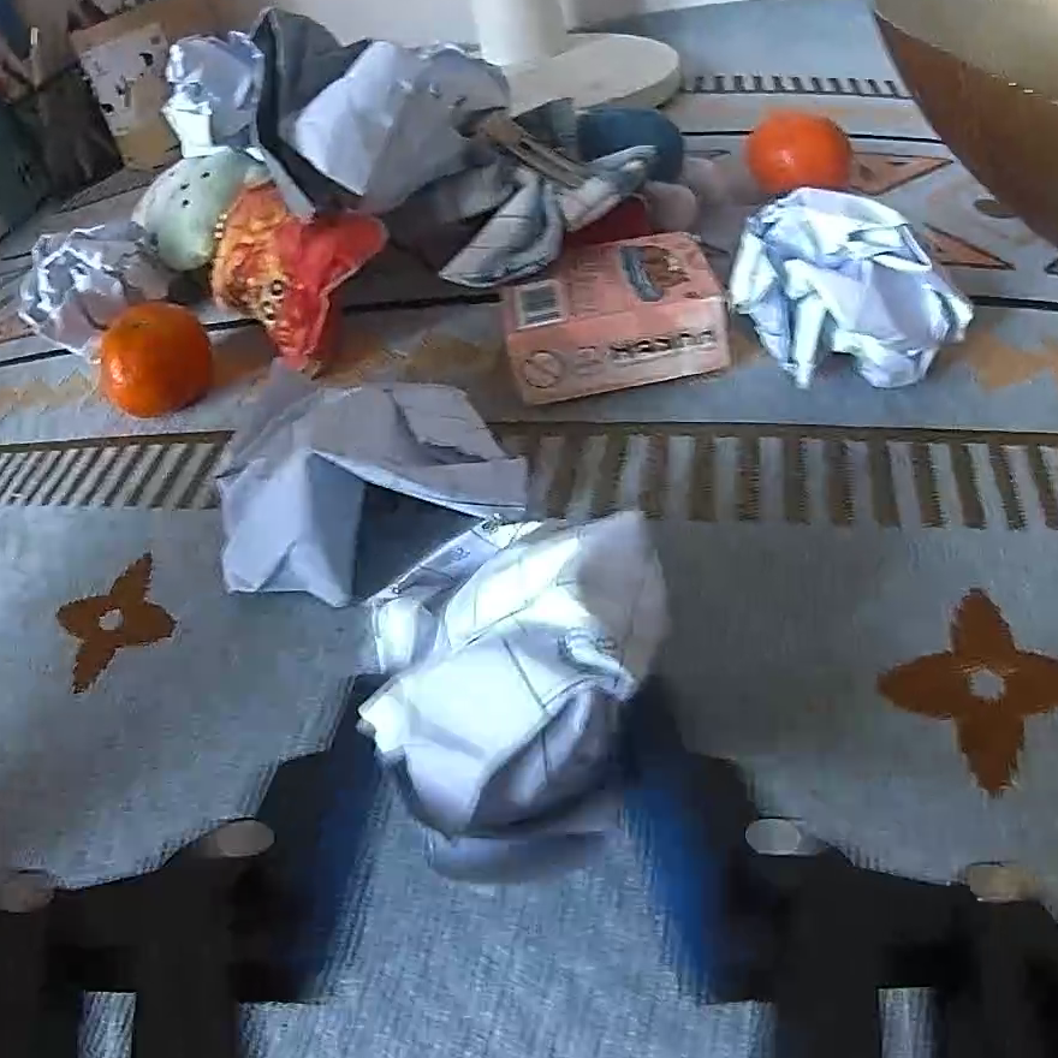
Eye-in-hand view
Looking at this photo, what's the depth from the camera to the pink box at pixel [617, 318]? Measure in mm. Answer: 176
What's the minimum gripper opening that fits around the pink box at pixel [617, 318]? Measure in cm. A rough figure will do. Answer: 6
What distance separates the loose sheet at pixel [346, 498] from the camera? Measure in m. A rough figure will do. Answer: 0.15
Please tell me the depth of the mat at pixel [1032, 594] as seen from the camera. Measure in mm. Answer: 123
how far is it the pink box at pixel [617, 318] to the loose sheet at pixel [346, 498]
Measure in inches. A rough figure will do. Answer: 3
